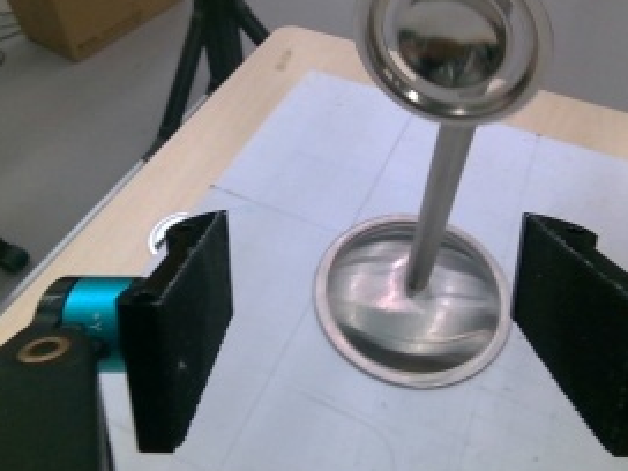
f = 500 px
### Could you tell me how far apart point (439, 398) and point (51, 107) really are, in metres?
around 1.504 metres

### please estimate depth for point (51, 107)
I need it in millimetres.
around 1473 millimetres

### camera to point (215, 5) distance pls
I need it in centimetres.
around 126.6 centimetres

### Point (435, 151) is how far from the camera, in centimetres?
around 26.6 centimetres

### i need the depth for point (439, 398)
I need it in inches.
around 13.0 inches

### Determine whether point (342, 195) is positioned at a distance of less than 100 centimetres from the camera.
yes

